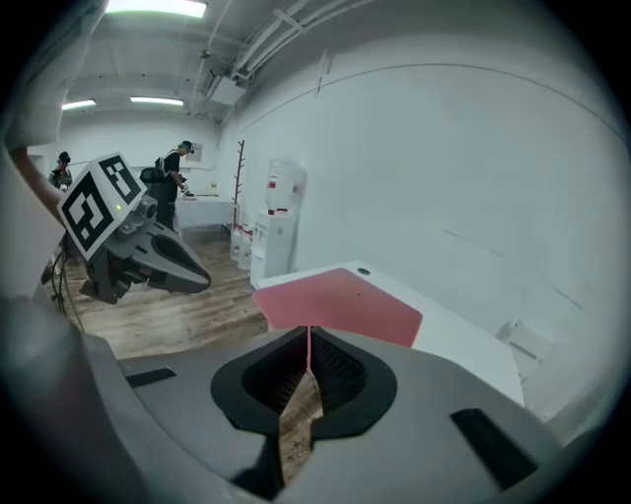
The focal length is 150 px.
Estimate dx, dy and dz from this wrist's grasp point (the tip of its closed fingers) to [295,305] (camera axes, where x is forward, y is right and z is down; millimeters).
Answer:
(295, -45, 100)

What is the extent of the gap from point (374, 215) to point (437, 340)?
2.390 ft

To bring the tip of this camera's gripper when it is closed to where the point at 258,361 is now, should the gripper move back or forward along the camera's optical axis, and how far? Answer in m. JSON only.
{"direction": "back", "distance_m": 0.044}

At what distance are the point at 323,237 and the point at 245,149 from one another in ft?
7.23

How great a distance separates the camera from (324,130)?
103.0cm

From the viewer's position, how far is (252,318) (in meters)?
1.23

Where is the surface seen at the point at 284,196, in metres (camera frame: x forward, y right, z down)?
(1.243, -0.257, -0.477)

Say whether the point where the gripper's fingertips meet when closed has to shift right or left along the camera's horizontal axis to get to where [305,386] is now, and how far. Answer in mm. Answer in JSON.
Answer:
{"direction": "left", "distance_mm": 50}

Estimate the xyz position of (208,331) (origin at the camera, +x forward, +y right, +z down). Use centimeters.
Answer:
(97.0, -84.9, 64.8)

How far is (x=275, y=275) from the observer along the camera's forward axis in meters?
1.47

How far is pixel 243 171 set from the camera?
2.21m

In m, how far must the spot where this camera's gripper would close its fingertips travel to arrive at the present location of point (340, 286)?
0.45

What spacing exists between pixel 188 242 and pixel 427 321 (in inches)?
129.55

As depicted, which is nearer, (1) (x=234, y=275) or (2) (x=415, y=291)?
(2) (x=415, y=291)

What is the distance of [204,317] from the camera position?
3.524 feet

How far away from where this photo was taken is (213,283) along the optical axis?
58.83 inches

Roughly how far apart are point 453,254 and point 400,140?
2.296ft

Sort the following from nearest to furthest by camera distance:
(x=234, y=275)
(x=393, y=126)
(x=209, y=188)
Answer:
(x=393, y=126) → (x=234, y=275) → (x=209, y=188)

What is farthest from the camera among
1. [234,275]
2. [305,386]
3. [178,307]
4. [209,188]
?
[209,188]

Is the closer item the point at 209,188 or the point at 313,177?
the point at 313,177

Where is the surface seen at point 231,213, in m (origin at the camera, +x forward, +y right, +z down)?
(2.339, -1.423, -0.655)

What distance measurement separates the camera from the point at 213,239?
263.0 cm

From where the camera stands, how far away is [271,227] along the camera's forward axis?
4.019 ft

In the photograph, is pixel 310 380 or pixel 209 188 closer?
pixel 310 380

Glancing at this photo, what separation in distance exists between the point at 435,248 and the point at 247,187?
2.40 metres

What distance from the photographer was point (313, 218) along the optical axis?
1238 millimetres

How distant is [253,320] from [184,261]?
124.5 cm
